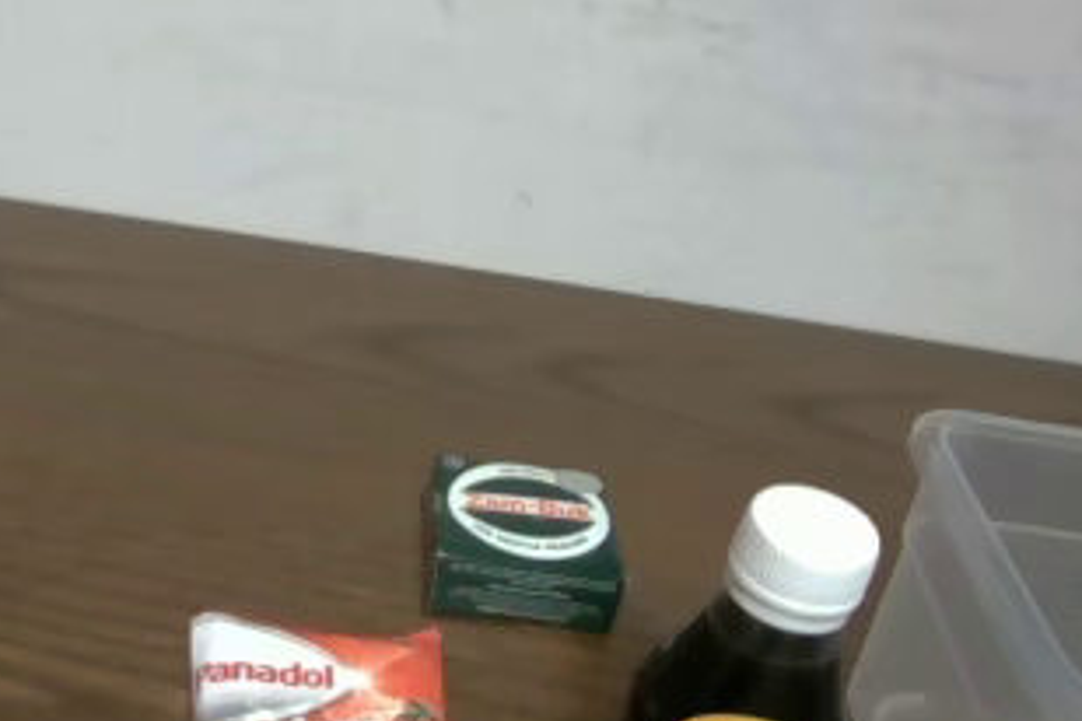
**Question:** If the robot grabbed at the view's centre and missed the white cap at (807, 547), on which side of the white cap at (807, 547) did that attempt land, left or right?
(A) right
(B) left
**Answer:** (B) left

**Question:** If you kept only the pixel columns with index above width / 2, would the white cap at (807, 547) still be visible?
(A) no
(B) yes
**Answer:** (B) yes

